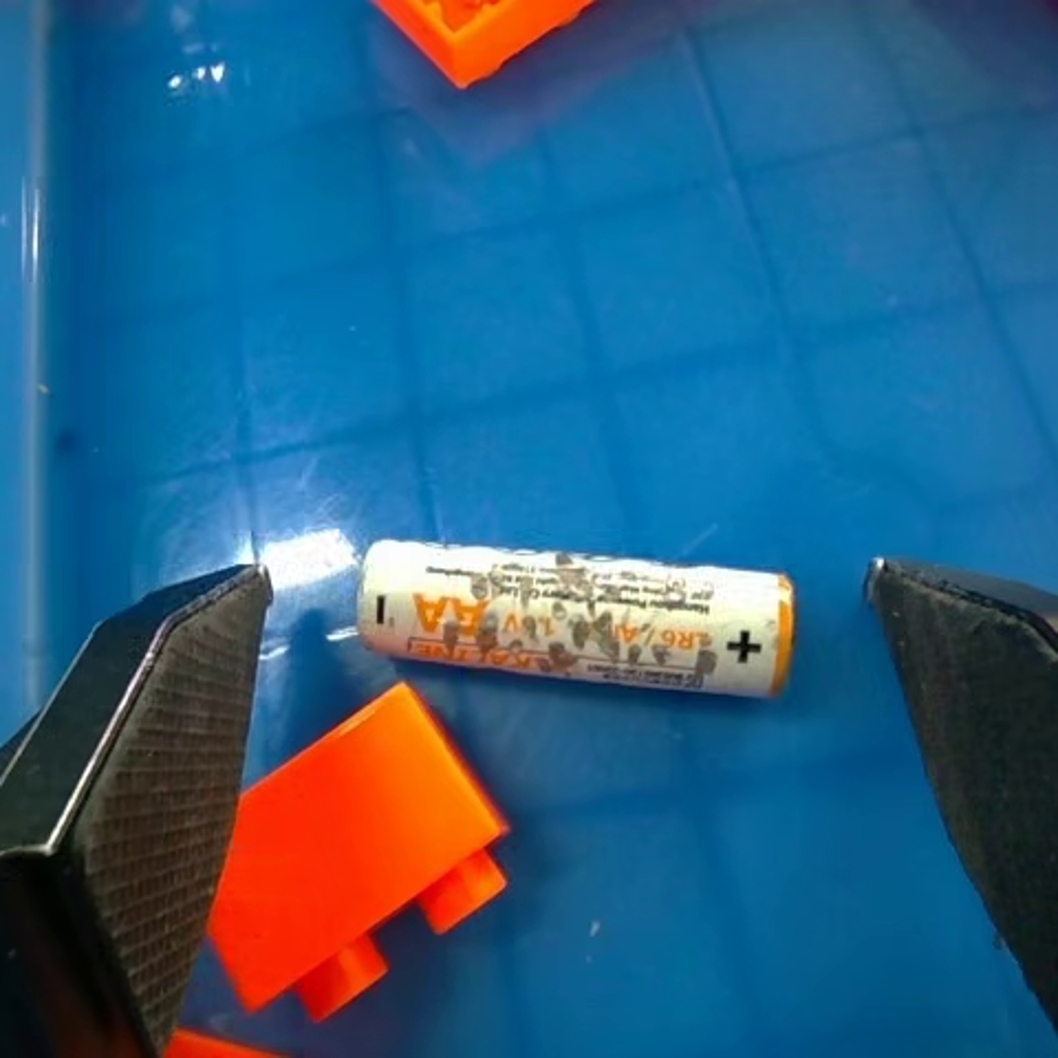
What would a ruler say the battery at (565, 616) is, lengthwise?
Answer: around 0.050 m
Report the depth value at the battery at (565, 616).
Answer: I'd estimate 0.102 m.
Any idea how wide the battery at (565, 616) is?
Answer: That'd be about 0.015 m.
